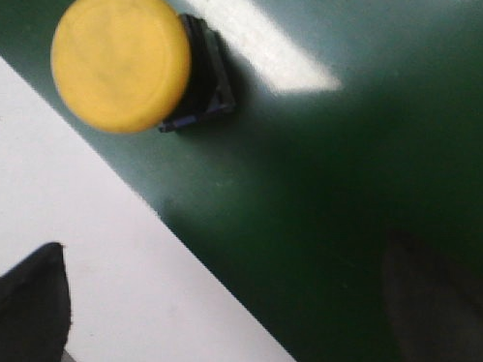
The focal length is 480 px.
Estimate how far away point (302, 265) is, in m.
0.19
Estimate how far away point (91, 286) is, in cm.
29.0
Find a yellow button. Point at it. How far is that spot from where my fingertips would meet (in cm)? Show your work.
Where the fingertips would meet: at (233, 274), depth ≈ 11.7 cm
Yellow button: at (121, 57), depth ≈ 12.6 cm
Forward = object depth − fingertip depth = 12.6 − 11.7 = 0.9 cm
Right of the fingertips ≈ -2.9 cm
Down from the fingertips ≈ -5.5 cm
Distance = √(forward² + right² + down²) = √(0.9² + (-2.9)² + (-5.5)²) = 6.3 cm
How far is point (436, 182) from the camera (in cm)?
18.0
